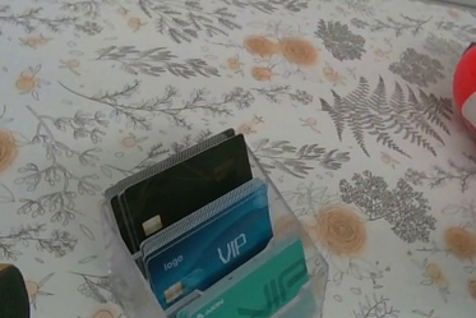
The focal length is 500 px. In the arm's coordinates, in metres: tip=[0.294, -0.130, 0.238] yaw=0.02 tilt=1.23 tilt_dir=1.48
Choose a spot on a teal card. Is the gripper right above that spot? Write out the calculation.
Teal card: pixel (244, 304)
Spot straight below the gripper: below the image
Error right in the image: about 0.044 m
Error up in the image: about 0.076 m
Image right, in the arm's axes = (cos(yaw), sin(yaw)) = (cos(0.02), sin(0.02)) = (1.000, 0.020)
Image up, in the arm's axes = (-sin(yaw), cos(yaw)) = (-0.020, 1.000)
Move = error right * image right + error up * image up = 0.044 * (1.000, 0.020) + 0.076 * (-0.020, 1.000) = (0.042, 0.077) m
New position = tip + move = (0.294, -0.130) + (0.042, 0.077) = (0.336, -0.053) m
Distance to move = sqrt(0.042^2 + 0.077^2) = 0.088 m
Lined up (within 0.02 m)? 0.088 >= 0.02, so no
